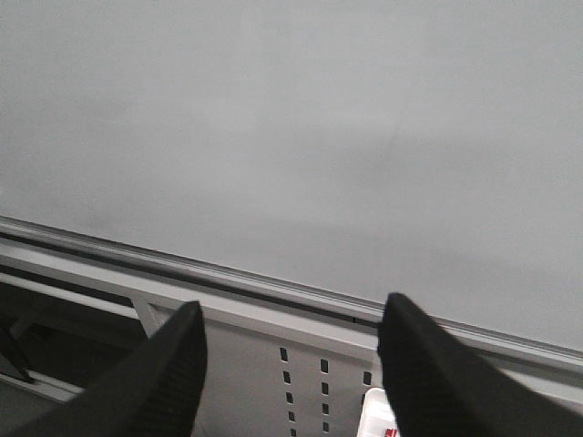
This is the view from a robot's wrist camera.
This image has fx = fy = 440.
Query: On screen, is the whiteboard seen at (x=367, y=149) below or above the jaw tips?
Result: above
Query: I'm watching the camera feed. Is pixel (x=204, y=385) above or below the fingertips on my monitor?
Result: below
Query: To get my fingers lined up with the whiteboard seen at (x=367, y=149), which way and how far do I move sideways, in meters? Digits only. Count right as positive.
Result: +0.041
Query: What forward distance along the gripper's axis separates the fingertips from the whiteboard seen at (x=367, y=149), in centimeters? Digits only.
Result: 14.0
